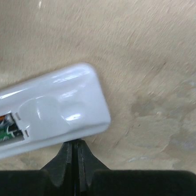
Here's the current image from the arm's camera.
Q: Would the tool's pointing direction hit within 0.02 m of the remote control seen at column 33, row 110?
A) Yes B) No
A: B
Q: How far forward along the approach axis does the remote control seen at column 33, row 110 sit relative to the gripper's fingertips?
A: 0.006 m
